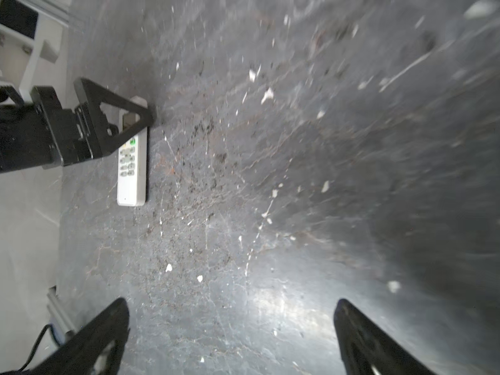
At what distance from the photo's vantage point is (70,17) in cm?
50.1

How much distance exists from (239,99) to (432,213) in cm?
15.0

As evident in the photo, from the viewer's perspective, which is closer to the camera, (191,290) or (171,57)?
(191,290)

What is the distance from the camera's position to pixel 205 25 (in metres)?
0.212

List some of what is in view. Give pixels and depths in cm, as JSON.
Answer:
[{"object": "remote", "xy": [133, 168], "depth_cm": 25.8}]

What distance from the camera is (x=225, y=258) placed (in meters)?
0.188

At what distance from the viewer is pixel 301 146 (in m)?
0.152

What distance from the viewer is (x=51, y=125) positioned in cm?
17.6

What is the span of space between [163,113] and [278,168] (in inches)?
6.72

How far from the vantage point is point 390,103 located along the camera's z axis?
4.90 inches

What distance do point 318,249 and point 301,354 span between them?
70 millimetres

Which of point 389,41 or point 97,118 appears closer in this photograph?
point 389,41

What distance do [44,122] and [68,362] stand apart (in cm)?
21.3

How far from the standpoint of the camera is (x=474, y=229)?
0.106m

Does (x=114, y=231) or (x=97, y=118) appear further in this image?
(x=114, y=231)

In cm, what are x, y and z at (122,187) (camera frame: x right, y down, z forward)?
(-17.4, 0.0, 27.0)

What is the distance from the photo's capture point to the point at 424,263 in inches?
4.50

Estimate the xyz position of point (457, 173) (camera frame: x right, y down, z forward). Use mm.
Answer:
(99, -6, 109)
